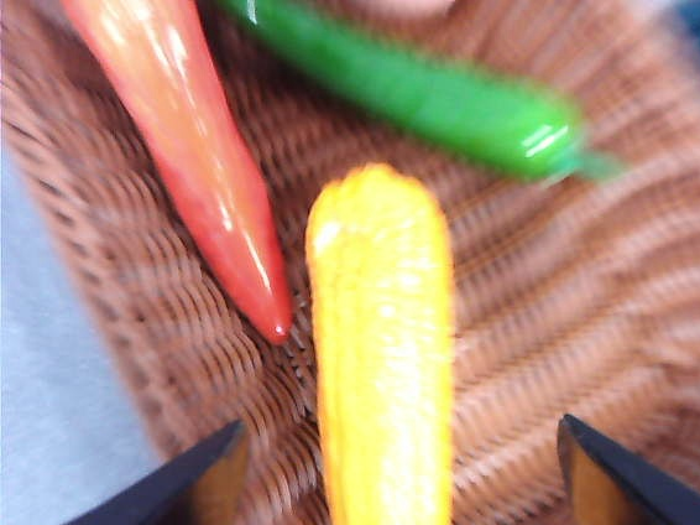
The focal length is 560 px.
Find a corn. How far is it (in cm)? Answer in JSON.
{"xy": [380, 373], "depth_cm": 17.3}
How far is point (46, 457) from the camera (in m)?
0.230
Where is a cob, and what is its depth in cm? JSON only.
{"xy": [396, 495], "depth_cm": 17.0}
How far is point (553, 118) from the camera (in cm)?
19.9
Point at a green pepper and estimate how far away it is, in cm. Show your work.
Location: (434, 98)
Opposite edges: (255, 35), (620, 165)
Size in pixels = sqrt((620 - 255)^2 + (165 - 35)^2) = 387 px
Physical size ≈ 14.5 cm
Depth = focal length * physical size / size in pixels = 560 * 14.5 / 387 = 21.0 cm
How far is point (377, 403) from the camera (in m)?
0.173
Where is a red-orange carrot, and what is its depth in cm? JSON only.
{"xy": [186, 150], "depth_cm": 19.2}
